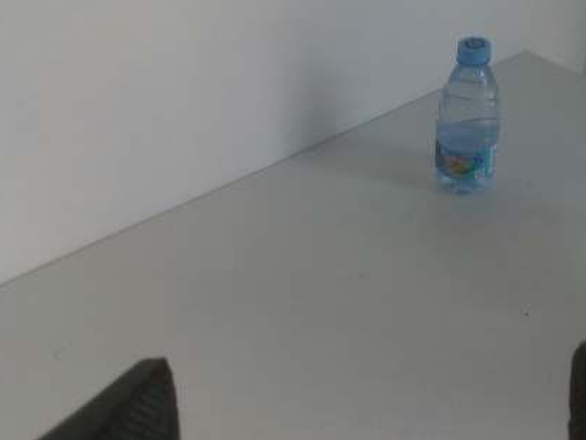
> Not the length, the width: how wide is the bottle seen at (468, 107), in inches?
~2.4 in
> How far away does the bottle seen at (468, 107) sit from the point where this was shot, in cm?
~63.8 cm
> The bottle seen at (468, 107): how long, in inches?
~6.5 in
